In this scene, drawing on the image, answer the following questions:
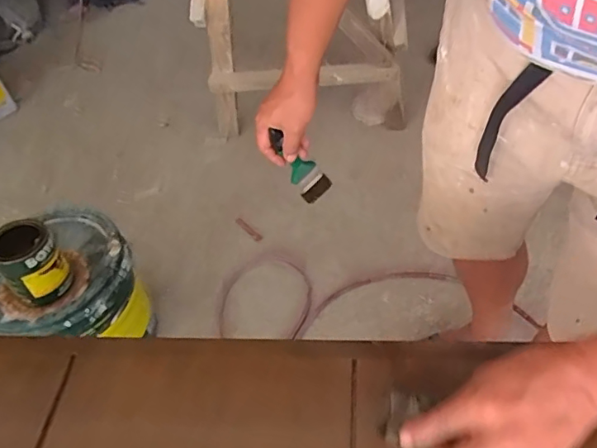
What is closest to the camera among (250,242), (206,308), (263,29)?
(206,308)

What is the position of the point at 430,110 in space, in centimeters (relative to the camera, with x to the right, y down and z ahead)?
(17.2, -14.8, 67.1)

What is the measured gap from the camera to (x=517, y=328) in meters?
1.14

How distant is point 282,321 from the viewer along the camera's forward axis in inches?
50.26

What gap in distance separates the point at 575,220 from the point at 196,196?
1.22 m

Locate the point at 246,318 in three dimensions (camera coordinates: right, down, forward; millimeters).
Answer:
(-128, 234, 1292)

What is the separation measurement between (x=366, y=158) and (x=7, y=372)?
1274 millimetres

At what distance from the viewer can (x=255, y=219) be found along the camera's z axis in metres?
1.54

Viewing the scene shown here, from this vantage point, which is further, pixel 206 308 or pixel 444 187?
pixel 206 308

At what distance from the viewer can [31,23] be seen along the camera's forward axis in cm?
247.8

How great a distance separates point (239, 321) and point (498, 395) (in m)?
0.95

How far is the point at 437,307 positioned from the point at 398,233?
0.866 ft

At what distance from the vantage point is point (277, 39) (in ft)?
7.65

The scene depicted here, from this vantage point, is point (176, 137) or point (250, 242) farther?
point (176, 137)

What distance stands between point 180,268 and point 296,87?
0.93m

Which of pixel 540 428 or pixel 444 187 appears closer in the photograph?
pixel 540 428

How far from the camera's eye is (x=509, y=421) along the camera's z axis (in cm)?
38.5

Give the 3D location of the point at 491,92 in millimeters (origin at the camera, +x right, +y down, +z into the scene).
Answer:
(212, -144, 564)

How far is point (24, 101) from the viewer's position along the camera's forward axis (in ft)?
6.62

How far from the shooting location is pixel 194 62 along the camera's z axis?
80.36 inches

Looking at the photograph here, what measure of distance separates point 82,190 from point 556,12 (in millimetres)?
1785

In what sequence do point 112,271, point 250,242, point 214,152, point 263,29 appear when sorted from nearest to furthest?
point 112,271 → point 250,242 → point 214,152 → point 263,29

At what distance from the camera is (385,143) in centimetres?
170.7
